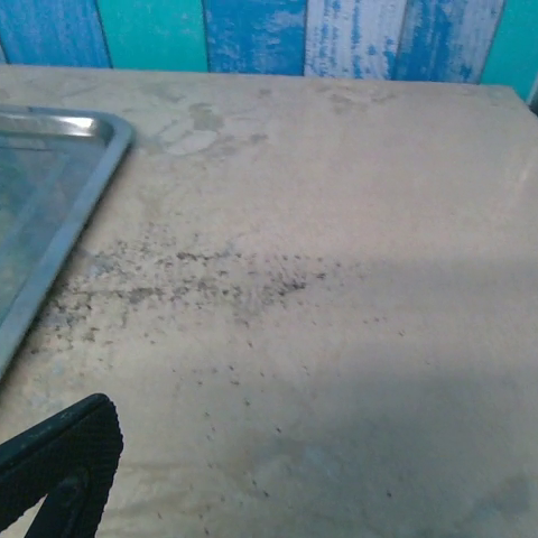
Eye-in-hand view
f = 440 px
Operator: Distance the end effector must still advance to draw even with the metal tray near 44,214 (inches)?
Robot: Looks like 7.2 in.
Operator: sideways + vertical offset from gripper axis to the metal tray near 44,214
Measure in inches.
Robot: It's 7.0 in left and 1.0 in down in the gripper's frame.
